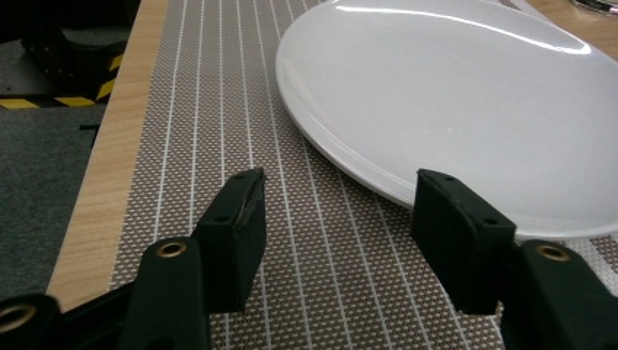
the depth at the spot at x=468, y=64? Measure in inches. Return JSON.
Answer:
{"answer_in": 7.9}
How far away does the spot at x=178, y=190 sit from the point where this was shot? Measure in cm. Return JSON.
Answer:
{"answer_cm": 13.4}
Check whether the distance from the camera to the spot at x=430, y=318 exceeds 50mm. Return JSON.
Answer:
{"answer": true}
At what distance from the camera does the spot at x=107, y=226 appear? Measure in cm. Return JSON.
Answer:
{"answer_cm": 12.2}
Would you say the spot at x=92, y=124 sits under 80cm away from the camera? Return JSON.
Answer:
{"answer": false}
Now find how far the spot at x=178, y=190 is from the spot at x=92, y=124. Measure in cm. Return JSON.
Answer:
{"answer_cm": 109.1}
